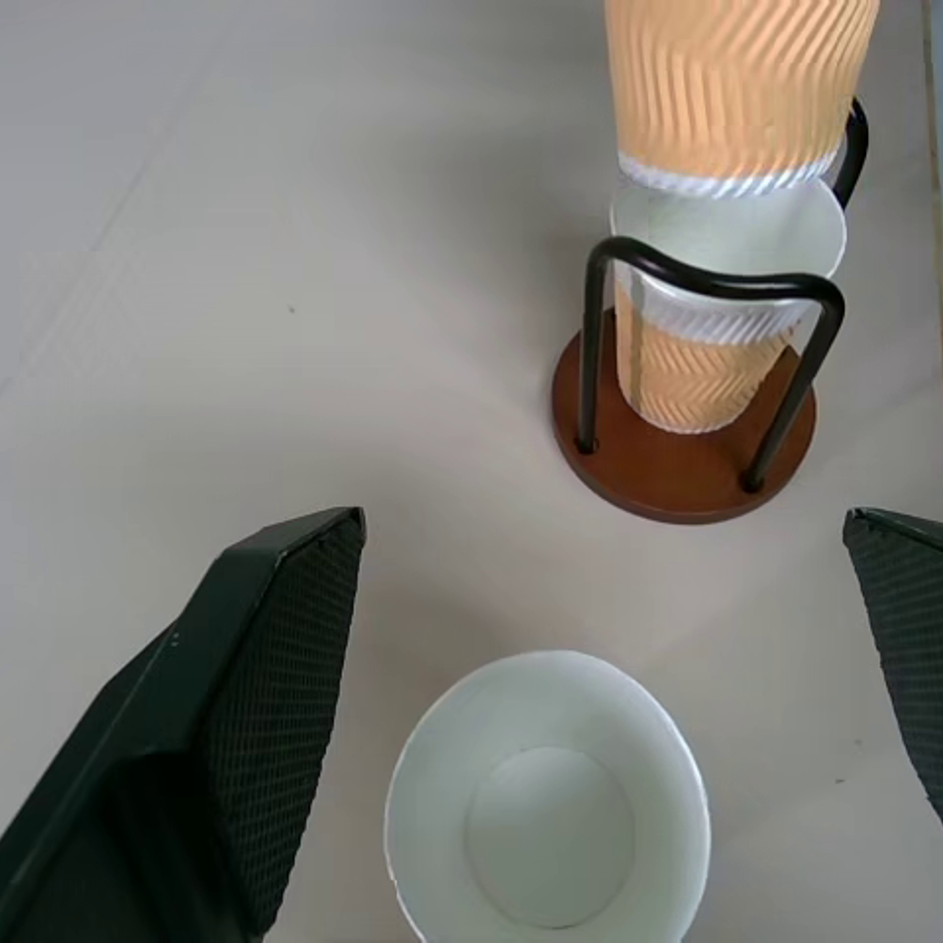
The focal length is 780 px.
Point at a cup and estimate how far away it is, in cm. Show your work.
Position in the image: (733, 89)
Opposite edges: (615, 98), (851, 98)
Size in pixels = 851 - 615 = 236 px
Real size ≈ 5.6 cm
Distance from the camera = focal length · real size / size in pixels = 780 · 5.6 / 236 = 18.5 cm
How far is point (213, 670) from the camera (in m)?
0.064
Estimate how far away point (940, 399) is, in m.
0.316
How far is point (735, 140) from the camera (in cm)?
18.3
